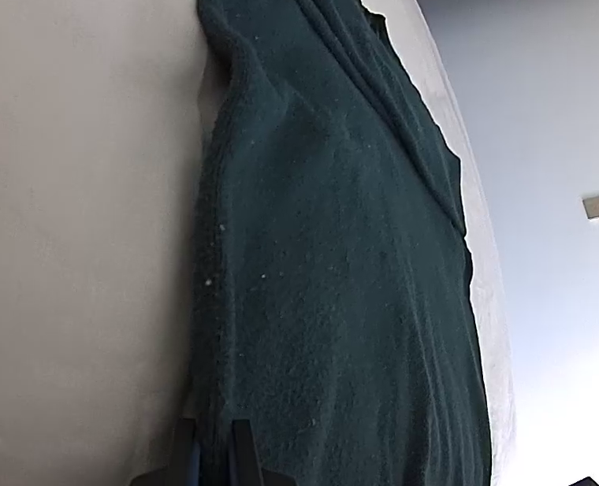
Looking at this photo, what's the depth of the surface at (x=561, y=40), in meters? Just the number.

1.877

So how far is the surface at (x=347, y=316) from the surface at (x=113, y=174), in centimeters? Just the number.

13.3

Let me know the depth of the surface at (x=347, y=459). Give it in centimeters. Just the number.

19.6

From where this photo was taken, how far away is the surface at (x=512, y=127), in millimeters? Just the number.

1863

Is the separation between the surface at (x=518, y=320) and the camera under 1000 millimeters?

No

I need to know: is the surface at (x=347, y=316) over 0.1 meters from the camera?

Yes

